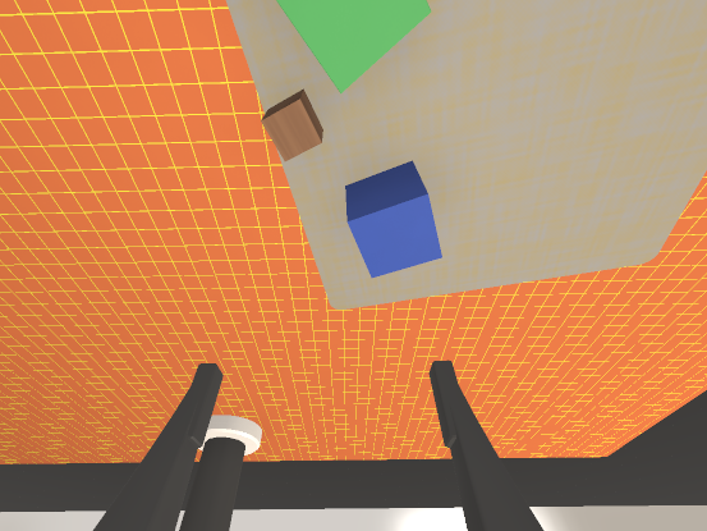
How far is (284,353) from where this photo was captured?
310 mm

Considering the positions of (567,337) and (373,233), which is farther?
(567,337)

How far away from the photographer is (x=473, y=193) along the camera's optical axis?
0.207 metres

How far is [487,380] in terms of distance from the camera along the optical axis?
35.5 cm

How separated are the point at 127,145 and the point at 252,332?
0.175 m

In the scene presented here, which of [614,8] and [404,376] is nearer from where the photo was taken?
[614,8]

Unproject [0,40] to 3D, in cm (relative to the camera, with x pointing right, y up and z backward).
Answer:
(-16.7, 10.6, -14.4)

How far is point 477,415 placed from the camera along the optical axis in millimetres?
410

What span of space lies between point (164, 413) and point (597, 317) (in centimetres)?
49.4

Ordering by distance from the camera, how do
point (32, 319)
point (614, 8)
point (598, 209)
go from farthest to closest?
point (32, 319) > point (598, 209) > point (614, 8)

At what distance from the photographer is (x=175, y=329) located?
0.917ft

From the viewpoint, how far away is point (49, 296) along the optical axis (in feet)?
0.810

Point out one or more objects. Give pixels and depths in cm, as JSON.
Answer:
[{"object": "block", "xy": [293, 126], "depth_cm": 15.5}]

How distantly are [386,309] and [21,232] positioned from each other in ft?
0.906

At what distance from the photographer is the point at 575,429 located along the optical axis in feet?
1.465

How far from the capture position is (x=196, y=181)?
19.2cm

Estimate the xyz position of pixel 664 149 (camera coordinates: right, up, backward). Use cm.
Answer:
(18.0, 6.7, -19.5)

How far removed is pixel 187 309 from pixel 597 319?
36.6 cm
